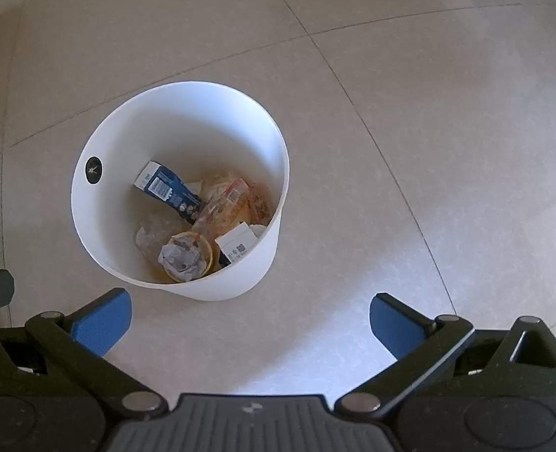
the orange snack wrapper camera depth - 53 cm
